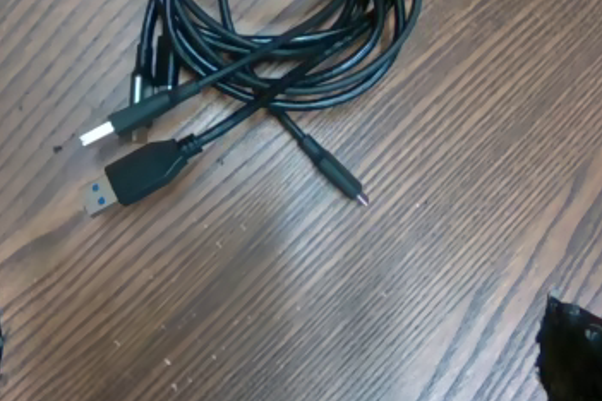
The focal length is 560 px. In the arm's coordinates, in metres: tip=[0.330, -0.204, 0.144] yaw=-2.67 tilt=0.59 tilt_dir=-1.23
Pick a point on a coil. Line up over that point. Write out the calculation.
Coil: pixel (397, 9)
Going straight down, the gripper lands at: (246, 251)
Error right in the picture ≈ 0.062 m
Error up in the picture ≈ 0.103 m
Picture right, in the arm's axes = (cos(yaw), sin(yaw)) = (cos(-2.67), sin(-2.67)) = (-0.891, -0.454)
Picture up, in the arm's axes = (-sin(yaw), cos(yaw)) = (0.454, -0.891)
Move = error right × picture right + error up × picture up = 0.062 × (-0.891, -0.454) + 0.103 × (0.454, -0.891) = (-0.008, -0.120) m
New position = tip + move = (0.330, -0.204) + (-0.008, -0.120) = (0.322, -0.324) m
Length of the move = √((-0.008)² + (-0.120)²) = 0.120 m
Already lined up (within 0.02 m)? 0.120 ≥ 0.02, so no
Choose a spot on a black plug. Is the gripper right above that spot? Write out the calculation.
Black plug: pixel (141, 177)
Going straight down, the gripper lands at: (246, 251)
Error right in the picture ≈ -0.040 m
Error up in the picture ≈ 0.029 m
Picture right, in the arm's axes = (cos(yaw), sin(yaw)) = (cos(-2.67), sin(-2.67)) = (-0.891, -0.454)
Picture up, in the arm's axes = (-sin(yaw), cos(yaw)) = (0.454, -0.891)
Move = error right × picture right + error up × picture up = -0.040 × (-0.891, -0.454) + 0.029 × (0.454, -0.891) = (0.049, -0.008) m
New position = tip + move = (0.330, -0.204) + (0.049, -0.008) = (0.379, -0.212) m
Length of the move = √(0.049² + (-0.008)²) = 0.050 m
Lined up (within 0.02 m)? 0.050 ≥ 0.02, so no
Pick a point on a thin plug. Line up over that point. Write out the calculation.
Thin plug: pixel (342, 179)
Going straight down, the gripper lands at: (246, 251)
Error right in the picture ≈ 0.042 m
Error up in the picture ≈ 0.031 m
Picture right, in the arm's axes = (cos(yaw), sin(yaw)) = (cos(-2.67), sin(-2.67)) = (-0.891, -0.454)
Picture up, in the arm's axes = (-sin(yaw), cos(yaw)) = (0.454, -0.891)
Move = error right × picture right + error up × picture up = 0.042 × (-0.891, -0.454) + 0.031 × (0.454, -0.891) = (-0.023, -0.047) m
New position = tip + move = (0.330, -0.204) + (-0.023, -0.047) = (0.307, -0.251) m
Length of the move = √((-0.023)² + (-0.047)²) = 0.052 m
Already lined up (within 0.02 m)? 0.052 ≥ 0.02, so no
